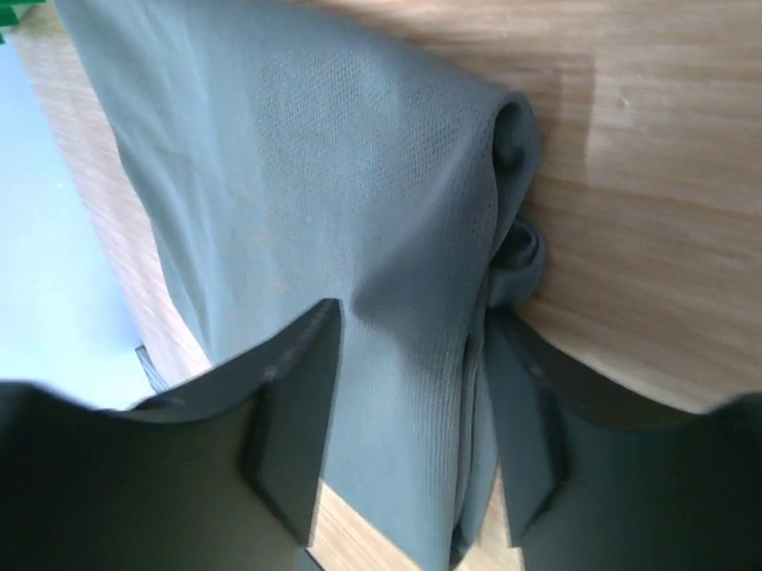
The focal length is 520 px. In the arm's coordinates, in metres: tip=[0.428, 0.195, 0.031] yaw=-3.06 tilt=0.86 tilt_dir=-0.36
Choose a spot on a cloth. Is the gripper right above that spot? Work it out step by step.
Cloth: at (312, 158)
Where the gripper would land: (409, 313)
Error right in the picture ~ -0.044 m
Error up in the picture ~ 0.034 m
Picture right, in the arm's axes = (cos(yaw), sin(yaw)) = (cos(-3.06), sin(-3.06)) = (-0.997, -0.082)
Picture up, in the arm's axes = (-sin(yaw), cos(yaw)) = (0.082, -0.997)
Move = error right * picture right + error up * picture up = -0.044 * (-0.997, -0.082) + 0.034 * (0.082, -0.997) = (0.047, -0.030) m
Goal = tip + move = (0.428, 0.195) + (0.047, -0.030) = (0.475, 0.165) m
Length of the move = sqrt(0.047**2 + (-0.030)**2) = 0.056 m
Lined up (within 0.02 m)? 0.056 >= 0.02, so no
